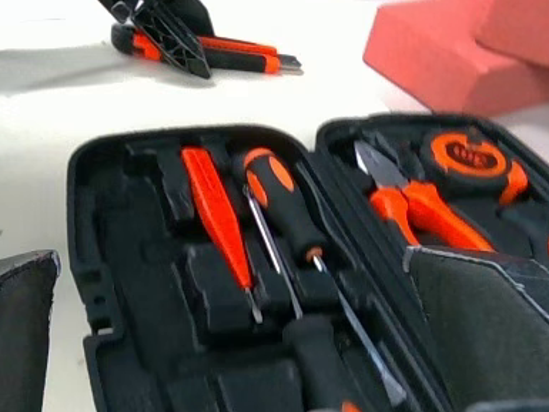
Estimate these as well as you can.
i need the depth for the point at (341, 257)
27.1 centimeters

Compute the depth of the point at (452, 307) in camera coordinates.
8.9 centimeters

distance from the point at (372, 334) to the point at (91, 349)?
11.6 centimeters

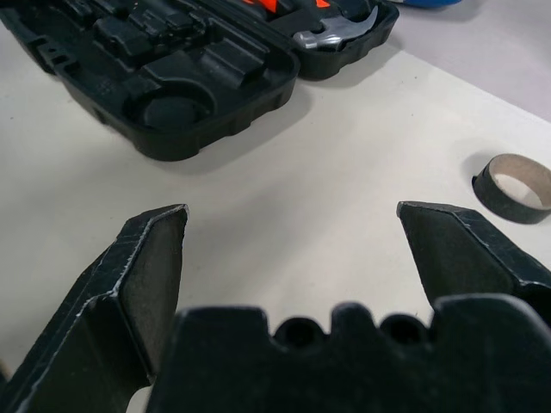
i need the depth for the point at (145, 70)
22.9 centimeters

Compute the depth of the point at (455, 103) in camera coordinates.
27.0 centimeters

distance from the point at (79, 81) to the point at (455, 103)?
27.2 centimeters

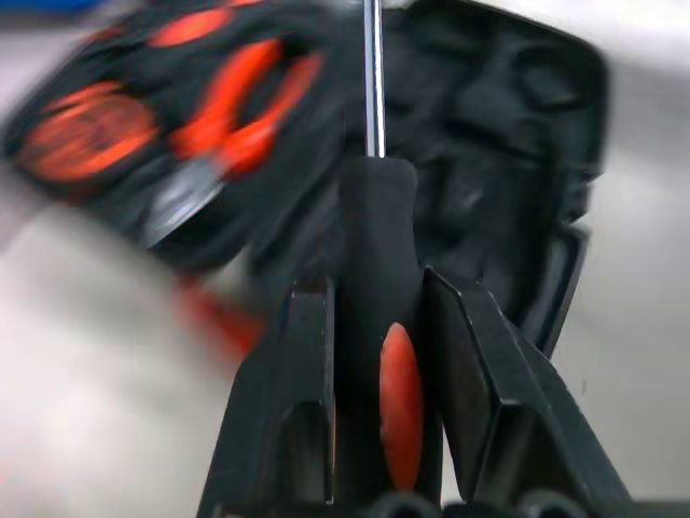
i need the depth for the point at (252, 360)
6.6 centimeters

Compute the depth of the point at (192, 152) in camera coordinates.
19.0 centimeters

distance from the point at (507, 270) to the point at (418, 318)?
11.7 centimeters

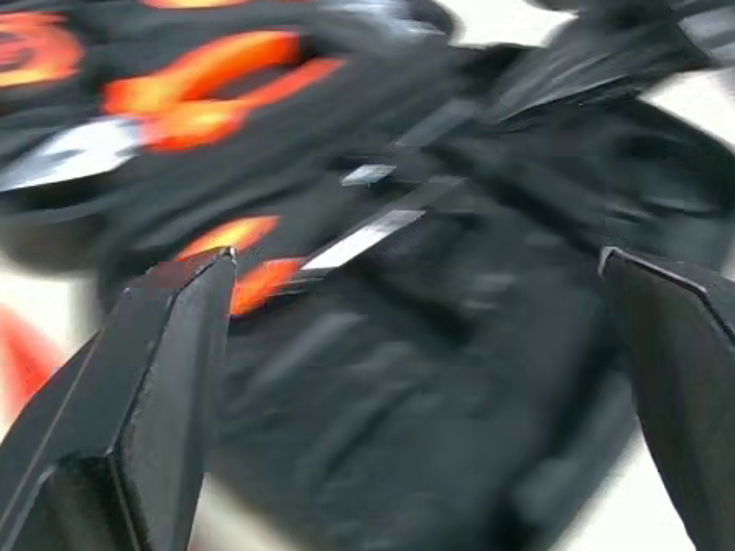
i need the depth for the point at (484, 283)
20.9 centimeters

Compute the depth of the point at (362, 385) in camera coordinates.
17.7 centimeters

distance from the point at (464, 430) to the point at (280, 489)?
5.0 centimeters

